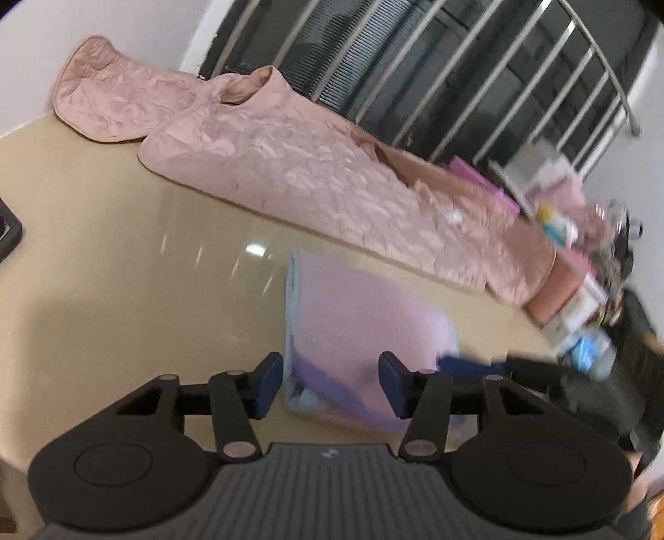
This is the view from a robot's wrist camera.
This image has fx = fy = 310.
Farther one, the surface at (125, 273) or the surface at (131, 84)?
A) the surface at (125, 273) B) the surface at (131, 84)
B
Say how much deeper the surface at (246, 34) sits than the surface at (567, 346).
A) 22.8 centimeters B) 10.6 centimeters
B
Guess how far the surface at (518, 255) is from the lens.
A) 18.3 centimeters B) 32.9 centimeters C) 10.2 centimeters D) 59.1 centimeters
D
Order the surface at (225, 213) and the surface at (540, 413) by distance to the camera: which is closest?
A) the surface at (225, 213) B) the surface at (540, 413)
B
